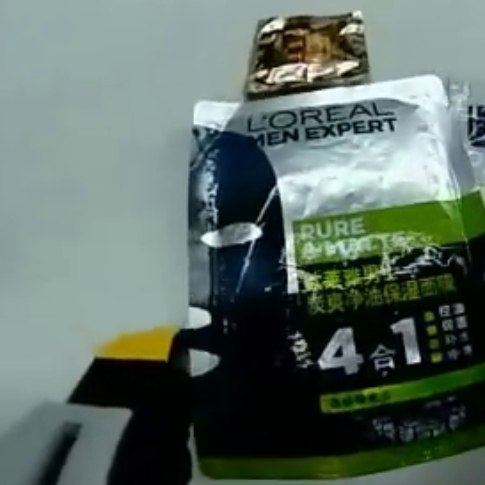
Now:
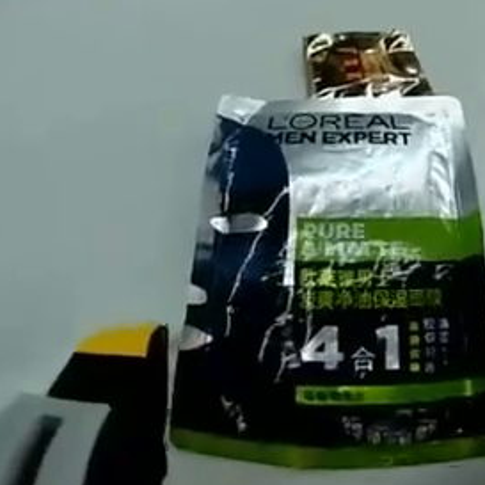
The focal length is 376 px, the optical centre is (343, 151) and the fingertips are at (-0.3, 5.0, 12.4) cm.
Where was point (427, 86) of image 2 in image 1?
[365, 67]
